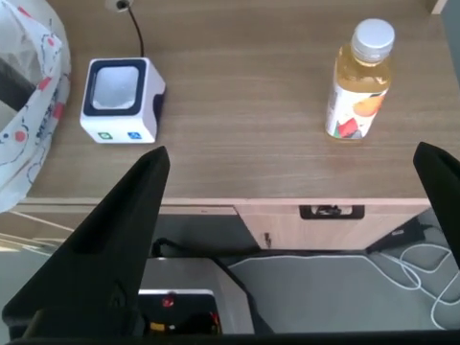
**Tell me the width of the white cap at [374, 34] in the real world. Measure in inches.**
1.5

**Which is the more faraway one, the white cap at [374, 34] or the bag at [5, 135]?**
bag

